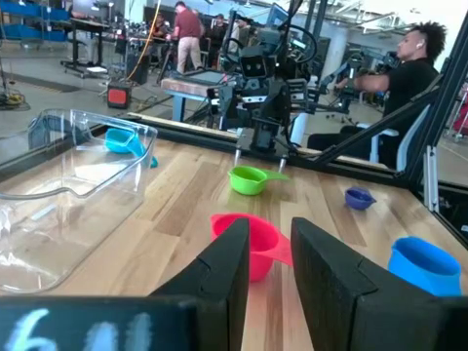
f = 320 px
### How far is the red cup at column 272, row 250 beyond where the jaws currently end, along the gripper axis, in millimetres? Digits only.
193

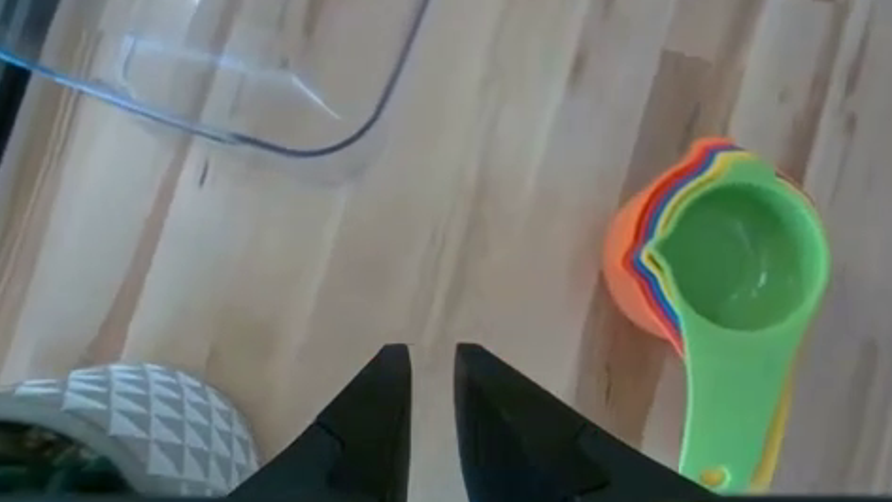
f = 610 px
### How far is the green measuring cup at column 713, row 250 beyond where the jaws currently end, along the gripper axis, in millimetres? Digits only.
153

